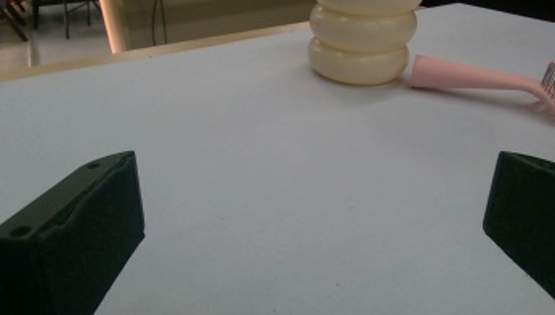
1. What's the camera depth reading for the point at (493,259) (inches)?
6.8 inches
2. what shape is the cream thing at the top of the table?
Stacked rounded rings
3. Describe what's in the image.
Two dark gripper fingers are over a pale tabletop, with a cream ringed object and a pink-handled brush-like item toward the back and some furniture legs in the background.
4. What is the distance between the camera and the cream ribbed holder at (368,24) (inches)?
12.0 inches
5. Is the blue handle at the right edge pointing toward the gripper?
The handle on the right is pink, not blue.
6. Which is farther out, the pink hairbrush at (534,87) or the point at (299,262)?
the pink hairbrush at (534,87)
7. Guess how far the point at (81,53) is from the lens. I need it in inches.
96.0 inches
